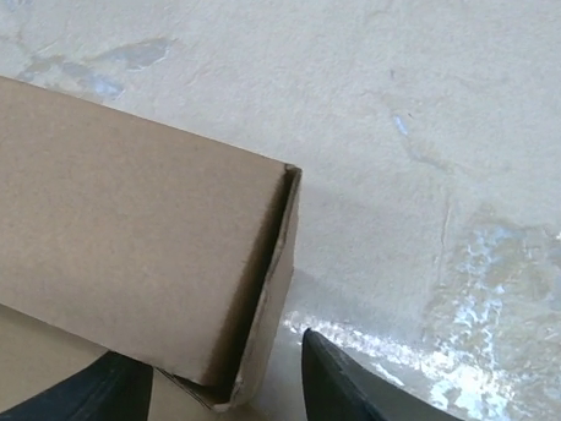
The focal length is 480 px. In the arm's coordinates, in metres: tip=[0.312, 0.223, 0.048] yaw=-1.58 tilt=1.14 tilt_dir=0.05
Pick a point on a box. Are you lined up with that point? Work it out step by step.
Box: pixel (137, 234)
Where the gripper would land if it went straight down: (225, 341)
Error right in the picture ~ -0.011 m
Error up in the picture ~ 0.014 m
Picture right, in the arm's axes = (cos(yaw), sin(yaw)) = (cos(-1.58), sin(-1.58)) = (-0.009, -1.000)
Picture up, in the arm's axes = (-sin(yaw), cos(yaw)) = (1.000, -0.009)
Move = error right * picture right + error up * picture up = -0.011 * (-0.009, -1.000) + 0.014 * (1.000, -0.009) = (0.014, 0.011) m
New position = tip + move = (0.312, 0.223) + (0.014, 0.011) = (0.326, 0.234) m
Length of the move = sqrt(0.014**2 + 0.011**2) = 0.018 m
Lined up (within 0.02 m)? 0.018 < 0.02, so yes
